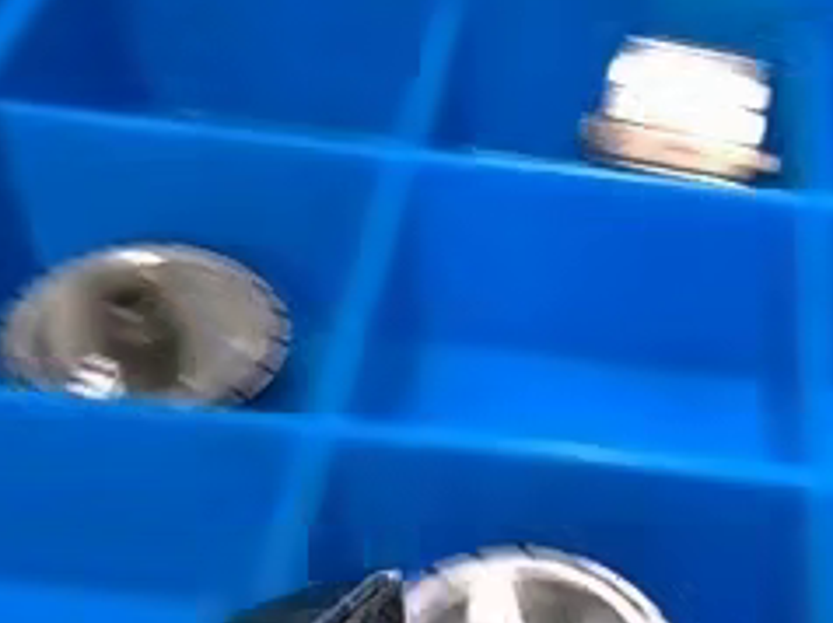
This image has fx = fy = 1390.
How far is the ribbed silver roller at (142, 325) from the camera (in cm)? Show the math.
Physical size ≈ 3.3 cm
Edges: (1, 325), (288, 325)
Size in the image = 288 − 1 = 287 px
Distance = focal length × physical size / size in the image = 1390 × 3.3 / 287 = 16.0 cm
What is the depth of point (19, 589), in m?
0.154
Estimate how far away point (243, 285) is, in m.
0.169
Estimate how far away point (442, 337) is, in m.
0.186
